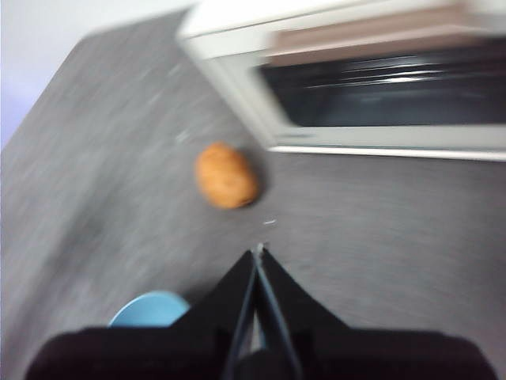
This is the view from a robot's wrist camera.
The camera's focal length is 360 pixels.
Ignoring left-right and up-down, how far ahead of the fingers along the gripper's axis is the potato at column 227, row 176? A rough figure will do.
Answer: About 0.26 metres, forward only.
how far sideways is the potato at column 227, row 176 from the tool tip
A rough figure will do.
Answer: Best guess: 0.04 metres left.
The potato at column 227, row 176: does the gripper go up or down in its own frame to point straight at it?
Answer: Shift down.
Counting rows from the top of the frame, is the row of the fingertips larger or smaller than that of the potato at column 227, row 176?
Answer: The row number is larger for the fingertips.
